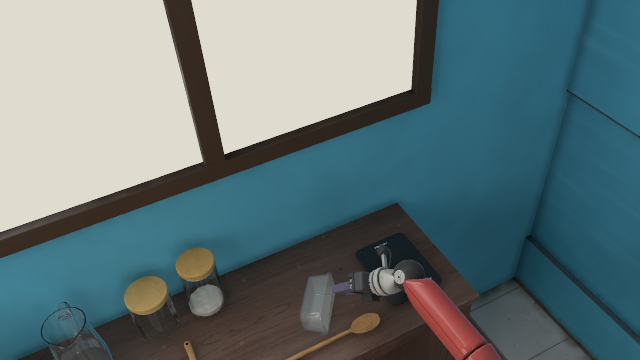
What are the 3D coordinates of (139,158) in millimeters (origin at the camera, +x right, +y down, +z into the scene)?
(-411, -49, 1324)

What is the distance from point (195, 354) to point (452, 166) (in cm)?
98.8

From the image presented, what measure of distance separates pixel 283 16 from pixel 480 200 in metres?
1.143

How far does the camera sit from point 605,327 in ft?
7.106

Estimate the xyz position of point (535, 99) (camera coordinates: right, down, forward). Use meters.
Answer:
(0.702, -0.262, 1.893)

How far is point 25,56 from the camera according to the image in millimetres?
1078

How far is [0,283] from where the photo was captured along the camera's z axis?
1.360m

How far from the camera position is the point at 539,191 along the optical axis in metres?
2.260

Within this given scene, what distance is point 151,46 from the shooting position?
3.867 feet

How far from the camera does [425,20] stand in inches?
56.66

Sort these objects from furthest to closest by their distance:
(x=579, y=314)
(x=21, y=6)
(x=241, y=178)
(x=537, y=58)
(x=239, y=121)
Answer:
1. (x=579, y=314)
2. (x=537, y=58)
3. (x=241, y=178)
4. (x=239, y=121)
5. (x=21, y=6)

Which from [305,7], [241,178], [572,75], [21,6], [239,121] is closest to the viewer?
[21,6]

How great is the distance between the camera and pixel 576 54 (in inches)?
72.89

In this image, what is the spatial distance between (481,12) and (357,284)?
0.791 metres

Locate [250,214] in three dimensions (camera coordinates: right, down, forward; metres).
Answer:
(-0.192, 0.095, 1.604)

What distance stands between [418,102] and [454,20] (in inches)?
9.18

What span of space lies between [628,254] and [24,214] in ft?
6.041

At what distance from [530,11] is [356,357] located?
41.88 inches

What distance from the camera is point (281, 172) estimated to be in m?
1.564

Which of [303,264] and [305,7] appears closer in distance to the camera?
[305,7]

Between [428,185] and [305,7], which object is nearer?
[305,7]

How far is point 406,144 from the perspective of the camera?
1.731 meters

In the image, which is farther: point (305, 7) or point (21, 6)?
point (305, 7)
